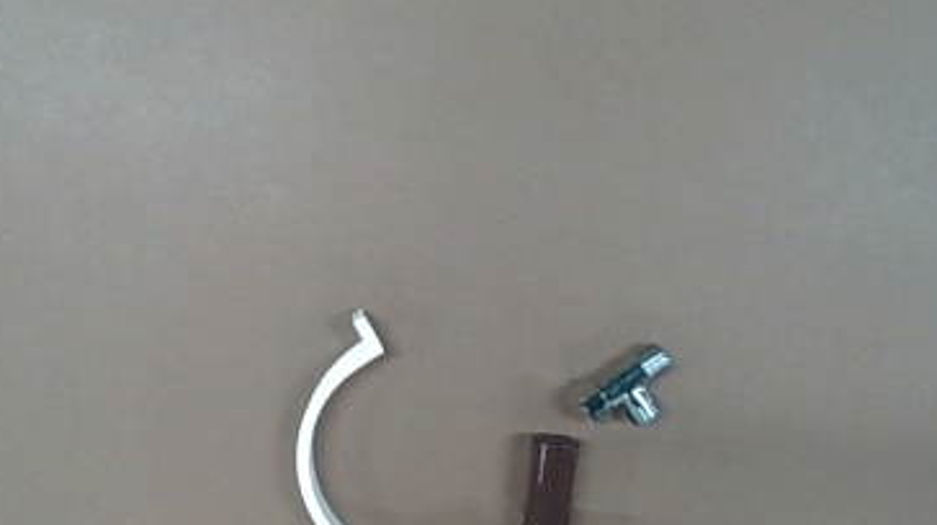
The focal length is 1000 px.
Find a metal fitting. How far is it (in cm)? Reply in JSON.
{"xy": [619, 395], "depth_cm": 60.7}
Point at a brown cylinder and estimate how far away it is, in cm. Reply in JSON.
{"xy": [549, 490], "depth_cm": 61.5}
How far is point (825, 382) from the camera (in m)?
0.62
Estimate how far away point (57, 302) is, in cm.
63.0
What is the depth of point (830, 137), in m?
0.59
